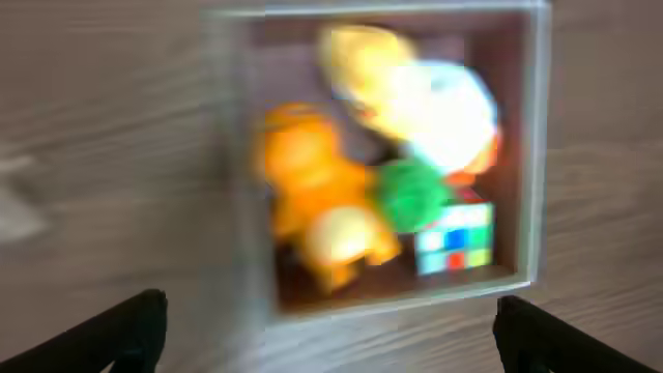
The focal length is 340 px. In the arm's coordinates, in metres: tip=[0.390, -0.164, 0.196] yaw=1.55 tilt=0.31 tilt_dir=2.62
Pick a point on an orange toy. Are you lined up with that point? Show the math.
Orange toy: pixel (327, 219)
Where the gripper would land: (300, 194)
Error right in the image ≈ 0.019 m
Error up in the image ≈ -0.017 m
Image right, in the arm's axes = (cos(yaw), sin(yaw)) = (cos(1.55), sin(1.55)) = (0.021, 1.000)
Image up, in the arm's axes = (-sin(yaw), cos(yaw)) = (-1.000, 0.021)
Move = error right * image right + error up * image up = 0.019 * (0.021, 1.000) + (-0.017) * (-1.000, 0.021) = (0.017, 0.019) m
Goal = tip + move = (0.390, -0.164) + (0.017, 0.019) = (0.407, -0.145) m
Length of the move = sqrt(0.017^2 + 0.019^2) = 0.025 m
Lined up (within 0.02 m)? 0.025 >= 0.02, so no
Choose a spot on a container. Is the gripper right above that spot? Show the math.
Container: pixel (484, 34)
Where the gripper would land: (300, 194)
Error right in the image ≈ 0.143 m
Error up in the image ≈ 0.120 m
Image right, in the arm's axes = (cos(yaw), sin(yaw)) = (cos(1.55), sin(1.55)) = (0.021, 1.000)
Image up, in the arm's axes = (-sin(yaw), cos(yaw)) = (-1.000, 0.021)
Move = error right * image right + error up * image up = 0.143 * (0.021, 1.000) + 0.120 * (-1.000, 0.021) = (-0.117, 0.146) m
Goal = tip + move = (0.390, -0.164) + (-0.117, 0.146) = (0.273, -0.018) m
Length of the move = sqrt((-0.117)^2 + 0.146^2) = 0.187 m
Lined up (within 0.02 m)? 0.187 >= 0.02, so no
